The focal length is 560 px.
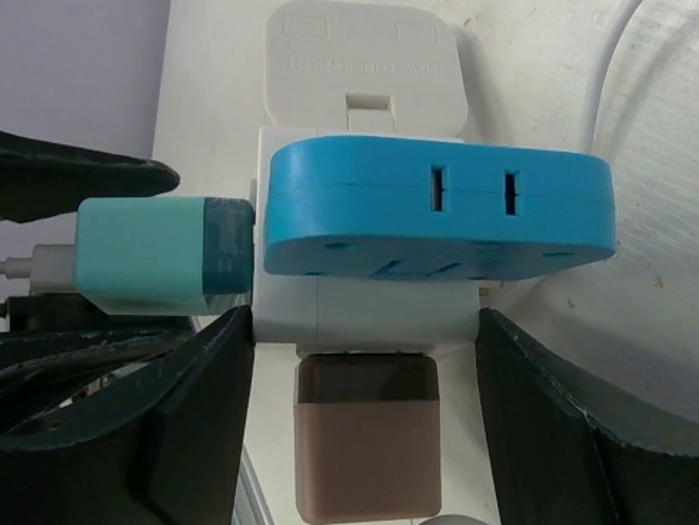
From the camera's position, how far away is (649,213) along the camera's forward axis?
0.452 feet

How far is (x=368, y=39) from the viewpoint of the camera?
18.3 centimetres

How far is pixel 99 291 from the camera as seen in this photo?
0.14m

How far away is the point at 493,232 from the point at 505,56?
11.3 centimetres

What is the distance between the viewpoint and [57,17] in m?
0.63

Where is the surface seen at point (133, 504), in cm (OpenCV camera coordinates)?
(-2.9, 3.2, 7.6)

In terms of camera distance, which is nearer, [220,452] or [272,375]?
[220,452]

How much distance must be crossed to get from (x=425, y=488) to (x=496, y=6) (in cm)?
15.3

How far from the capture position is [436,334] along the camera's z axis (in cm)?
14.3

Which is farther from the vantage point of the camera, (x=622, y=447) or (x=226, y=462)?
(x=226, y=462)

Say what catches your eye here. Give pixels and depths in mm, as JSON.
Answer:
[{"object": "brown plug", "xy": [369, 439], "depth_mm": 151}, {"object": "socket", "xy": [375, 311], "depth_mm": 140}, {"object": "white flat plug", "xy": [360, 67], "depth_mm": 177}, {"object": "teal plug", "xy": [153, 256], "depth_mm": 144}]

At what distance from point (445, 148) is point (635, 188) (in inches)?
2.94

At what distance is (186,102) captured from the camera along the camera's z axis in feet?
1.86

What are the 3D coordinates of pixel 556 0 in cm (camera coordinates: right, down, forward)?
(6.2, -7.8, 16.3)

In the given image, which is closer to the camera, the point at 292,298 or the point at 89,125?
the point at 292,298

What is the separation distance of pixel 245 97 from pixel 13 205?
0.26 m

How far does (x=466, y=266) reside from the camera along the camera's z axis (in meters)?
0.12

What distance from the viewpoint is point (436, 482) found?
152 millimetres
